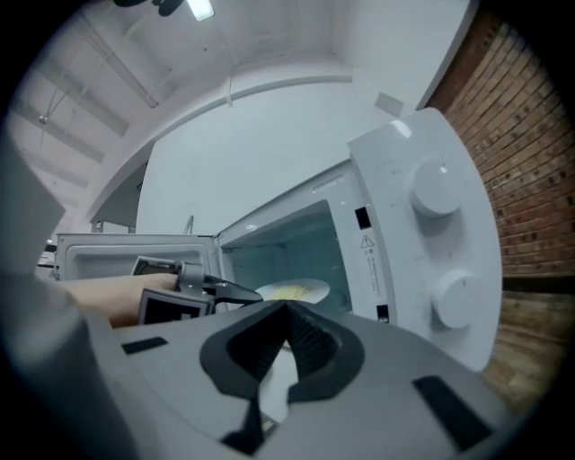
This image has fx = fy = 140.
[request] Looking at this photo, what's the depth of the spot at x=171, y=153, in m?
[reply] Around 0.901 m.
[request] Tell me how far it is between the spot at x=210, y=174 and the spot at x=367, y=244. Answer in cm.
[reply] Around 96.2 cm.
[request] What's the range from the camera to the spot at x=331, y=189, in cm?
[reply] Around 14.6 cm.
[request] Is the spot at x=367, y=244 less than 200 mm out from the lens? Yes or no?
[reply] Yes.
